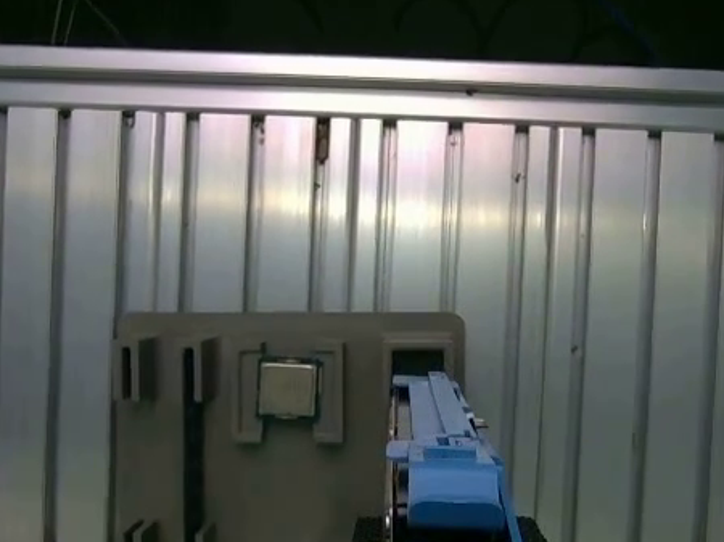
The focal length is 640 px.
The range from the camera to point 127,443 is 0.387 m.
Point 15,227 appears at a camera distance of 0.404 m.
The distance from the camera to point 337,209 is 0.389 m.
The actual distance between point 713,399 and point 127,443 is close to 0.354 m.
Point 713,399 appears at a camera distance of 0.367 m.
